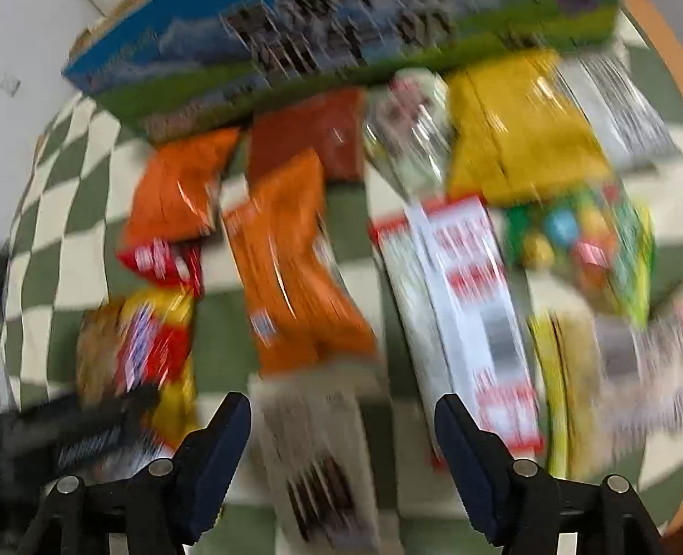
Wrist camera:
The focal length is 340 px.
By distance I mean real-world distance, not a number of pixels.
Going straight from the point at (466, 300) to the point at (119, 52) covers 24.6 centimetres.
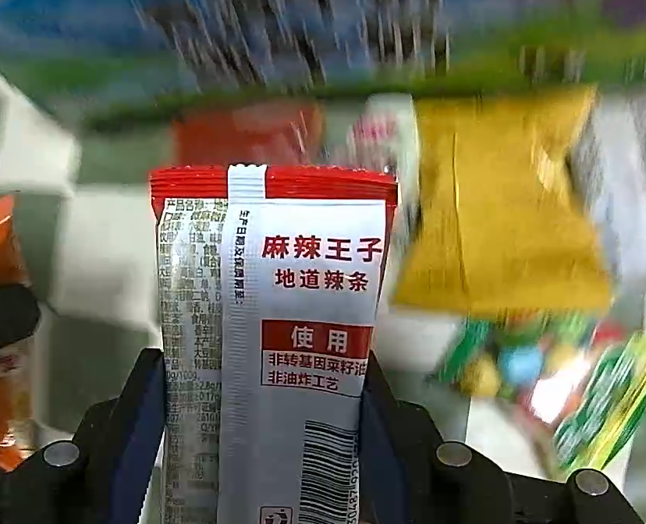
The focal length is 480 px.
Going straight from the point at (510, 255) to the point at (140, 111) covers 20.5 centimetres.
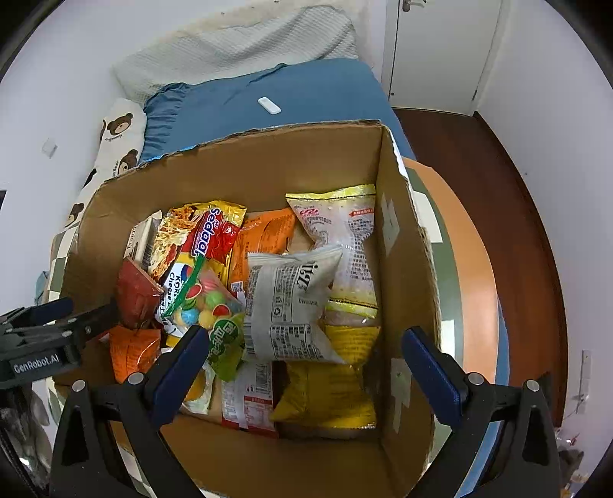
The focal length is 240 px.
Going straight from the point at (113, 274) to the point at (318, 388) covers 28.3 centimetres.
